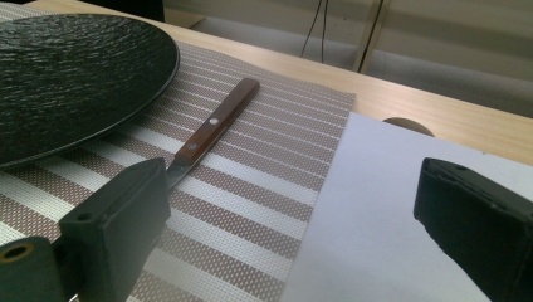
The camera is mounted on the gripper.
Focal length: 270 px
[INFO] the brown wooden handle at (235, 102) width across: 15 millimetres
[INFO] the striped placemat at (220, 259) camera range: 132 millimetres
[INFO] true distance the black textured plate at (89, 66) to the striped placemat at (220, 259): 207 millimetres
